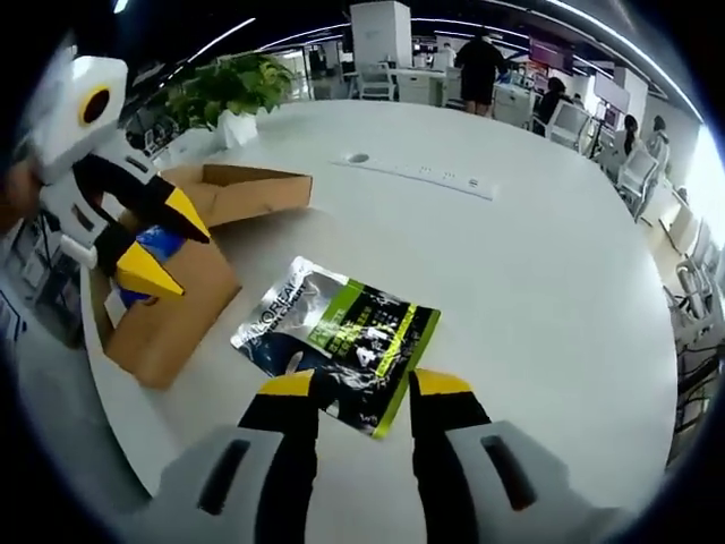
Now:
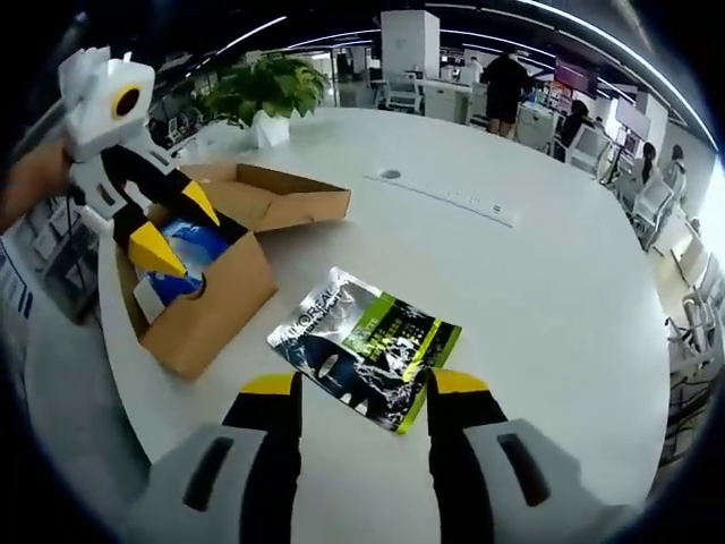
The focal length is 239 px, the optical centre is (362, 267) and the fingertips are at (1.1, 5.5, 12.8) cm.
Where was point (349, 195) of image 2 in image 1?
[310, 181]
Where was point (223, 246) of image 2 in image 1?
[177, 246]
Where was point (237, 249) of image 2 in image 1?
[189, 248]
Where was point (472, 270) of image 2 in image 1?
[450, 247]
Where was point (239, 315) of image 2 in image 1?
[203, 318]
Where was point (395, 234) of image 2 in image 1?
[364, 217]
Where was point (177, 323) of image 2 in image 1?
[139, 331]
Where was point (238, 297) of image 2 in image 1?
[198, 298]
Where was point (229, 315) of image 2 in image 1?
[191, 318]
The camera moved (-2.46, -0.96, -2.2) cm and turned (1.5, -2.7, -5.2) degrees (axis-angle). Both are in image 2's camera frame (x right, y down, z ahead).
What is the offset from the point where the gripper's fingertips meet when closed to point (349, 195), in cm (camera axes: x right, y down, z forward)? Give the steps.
Same point in image 1: (310, 181)
Lens distortion: too large to triangulate
Depth by eye ≈ 31.5 cm
Right of the camera ≈ -1.8 cm
Down from the camera ≈ -9.9 cm
Offset = (right, down, depth) - fingertips = (-1.8, -9.9, 31.5) - (1.1, 5.5, 12.8) = (-2.9, -15.4, 18.7) cm
Between the fingers? no
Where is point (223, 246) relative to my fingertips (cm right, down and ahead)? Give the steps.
Same point in image 1: (177, 246)
Lens distortion: too large to triangulate
Depth by eye ≈ 22.4 cm
Right of the camera ≈ -15.0 cm
Down from the camera ≈ -2.2 cm
Offset = (right, down, depth) - fingertips = (-15.0, -2.2, 22.4) - (1.1, 5.5, 12.8) = (-16.1, -7.7, 9.6) cm
Between the fingers? no
